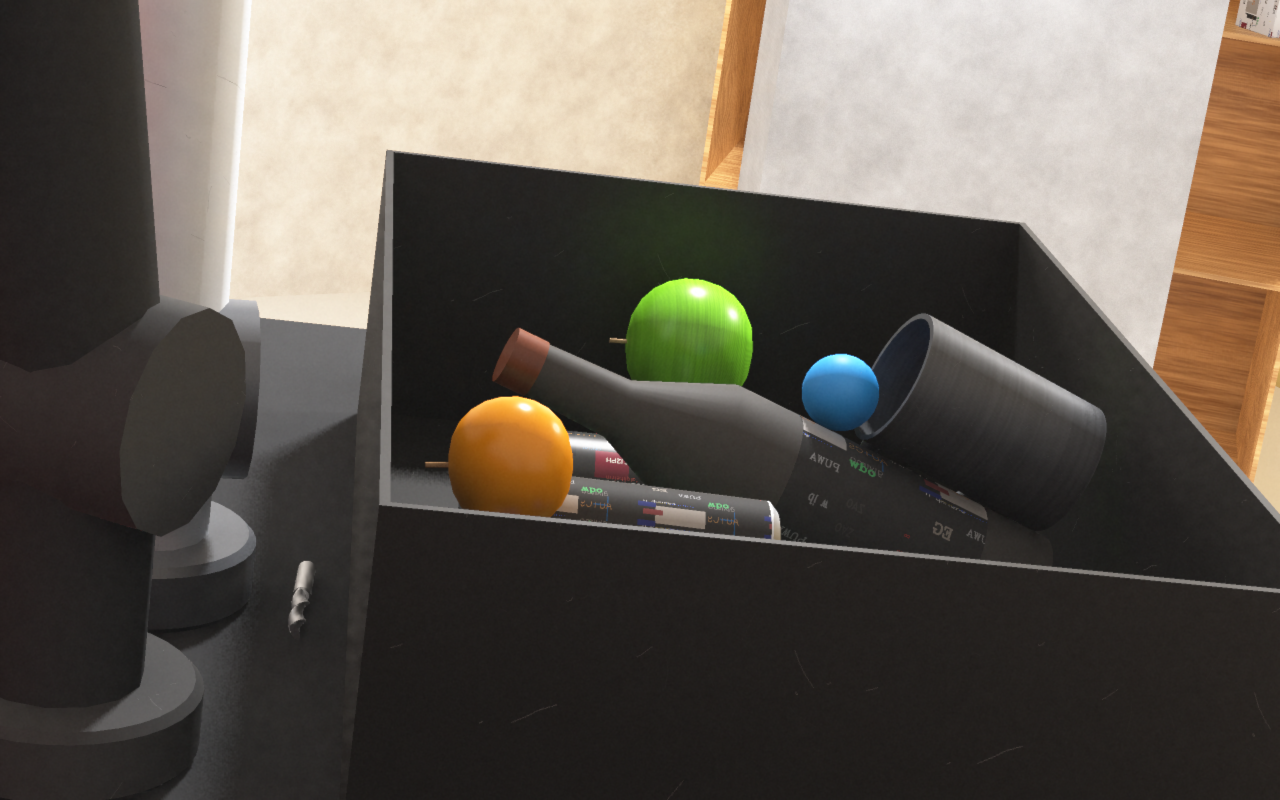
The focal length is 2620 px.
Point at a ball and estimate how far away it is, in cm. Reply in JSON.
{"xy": [840, 392], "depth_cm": 133.5}
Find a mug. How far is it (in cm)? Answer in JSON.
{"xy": [983, 424], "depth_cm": 132.5}
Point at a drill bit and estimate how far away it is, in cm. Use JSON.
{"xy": [301, 597], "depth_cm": 133.7}
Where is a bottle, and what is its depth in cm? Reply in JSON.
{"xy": [764, 460], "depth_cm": 131.1}
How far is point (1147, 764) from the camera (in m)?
1.088
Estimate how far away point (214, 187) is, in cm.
126.7
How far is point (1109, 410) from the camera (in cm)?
141.2
